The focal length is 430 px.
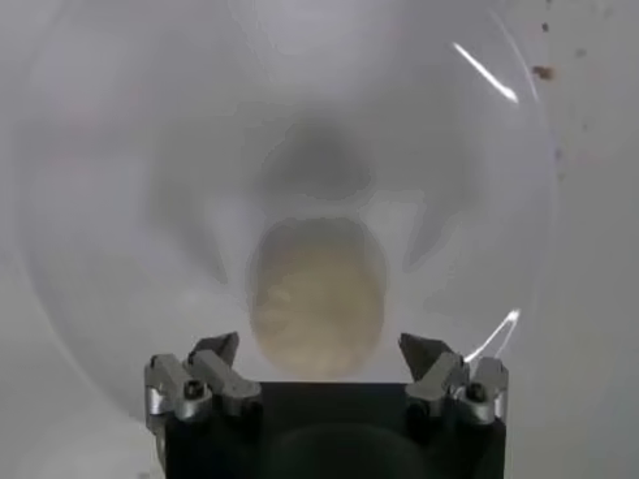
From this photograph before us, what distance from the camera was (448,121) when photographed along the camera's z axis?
0.266m

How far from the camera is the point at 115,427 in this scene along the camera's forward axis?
0.256 m

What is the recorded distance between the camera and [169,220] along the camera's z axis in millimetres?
250

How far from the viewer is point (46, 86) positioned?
23.4 centimetres

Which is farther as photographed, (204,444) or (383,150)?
(383,150)

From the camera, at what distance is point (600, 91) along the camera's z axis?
296mm

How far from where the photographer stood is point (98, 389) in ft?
0.805

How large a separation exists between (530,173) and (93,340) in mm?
282

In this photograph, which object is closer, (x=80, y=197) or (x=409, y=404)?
(x=409, y=404)

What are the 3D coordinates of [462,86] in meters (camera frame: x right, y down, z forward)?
(0.086, -0.092, 0.261)

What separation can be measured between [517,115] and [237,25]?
6.97 inches

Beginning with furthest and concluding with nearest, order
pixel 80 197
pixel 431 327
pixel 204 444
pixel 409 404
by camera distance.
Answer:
pixel 431 327
pixel 80 197
pixel 409 404
pixel 204 444

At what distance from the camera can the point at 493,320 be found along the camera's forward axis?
0.284 meters

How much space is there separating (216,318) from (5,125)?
6.51 inches

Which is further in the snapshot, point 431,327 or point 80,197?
point 431,327

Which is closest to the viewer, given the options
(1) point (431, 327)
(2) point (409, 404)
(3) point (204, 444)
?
(3) point (204, 444)

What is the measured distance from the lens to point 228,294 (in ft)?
0.848

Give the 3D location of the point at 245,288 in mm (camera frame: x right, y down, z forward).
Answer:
(-46, 30, 260)

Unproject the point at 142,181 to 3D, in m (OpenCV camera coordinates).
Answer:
(-0.104, -0.034, 0.246)

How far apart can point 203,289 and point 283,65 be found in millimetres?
143

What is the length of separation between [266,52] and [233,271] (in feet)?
0.433

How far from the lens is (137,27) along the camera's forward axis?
0.235m

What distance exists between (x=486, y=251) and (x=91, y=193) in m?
0.243
